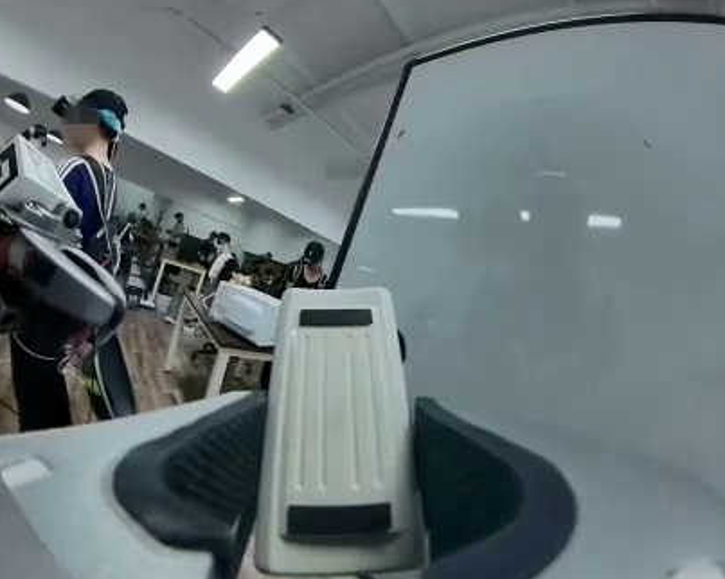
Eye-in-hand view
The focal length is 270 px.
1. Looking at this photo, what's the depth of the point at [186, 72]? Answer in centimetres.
The camera is 266.1cm from the point at [186, 72].
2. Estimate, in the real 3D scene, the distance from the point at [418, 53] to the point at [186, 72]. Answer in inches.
Somewhere around 124.8in.
